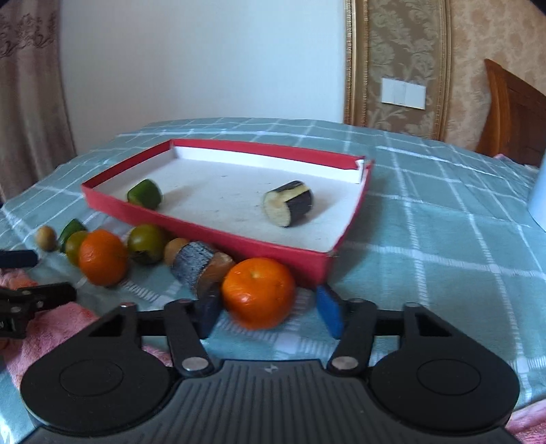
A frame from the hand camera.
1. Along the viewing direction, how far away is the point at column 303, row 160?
Roughly 324 mm
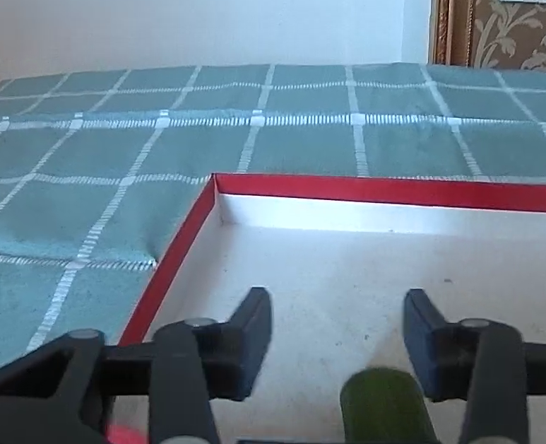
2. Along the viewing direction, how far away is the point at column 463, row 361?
Roughly 97 mm
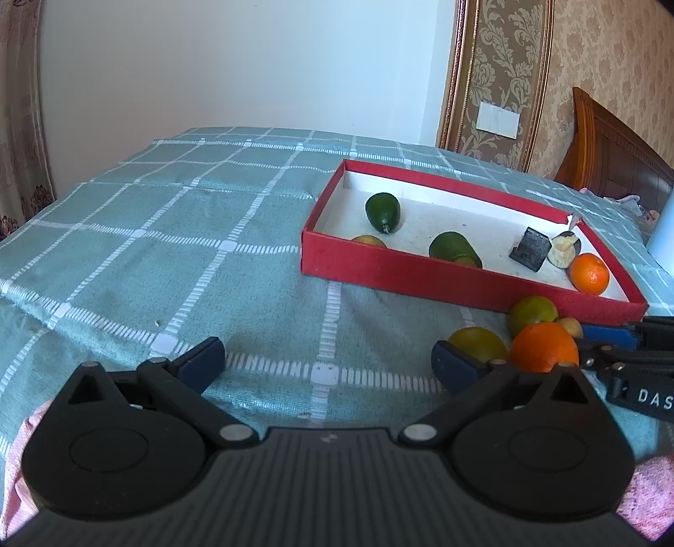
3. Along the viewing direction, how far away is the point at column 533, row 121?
Roughly 825 mm
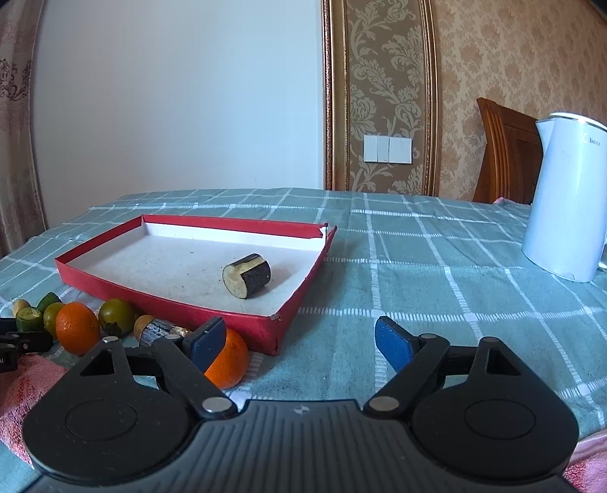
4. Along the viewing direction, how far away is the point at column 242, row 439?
Roughly 44 mm
